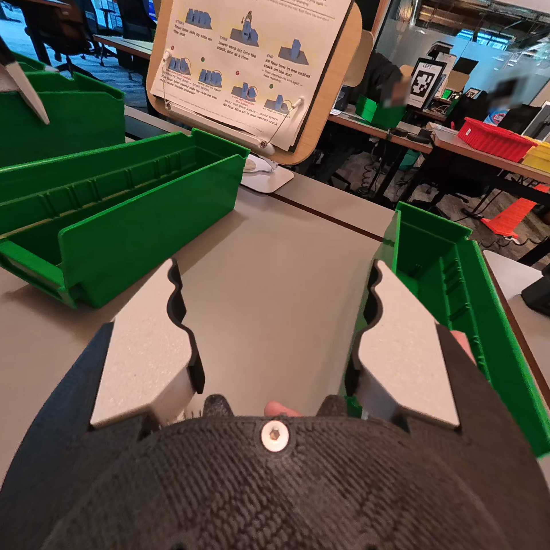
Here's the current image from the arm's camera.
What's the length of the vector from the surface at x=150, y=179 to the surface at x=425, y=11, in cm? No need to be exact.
736
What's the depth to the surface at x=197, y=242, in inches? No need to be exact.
13
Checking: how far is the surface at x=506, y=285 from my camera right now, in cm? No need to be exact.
45
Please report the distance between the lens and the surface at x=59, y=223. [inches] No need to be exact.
9
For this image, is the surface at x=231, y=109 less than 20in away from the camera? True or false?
True
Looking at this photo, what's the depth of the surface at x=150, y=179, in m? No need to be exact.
0.32
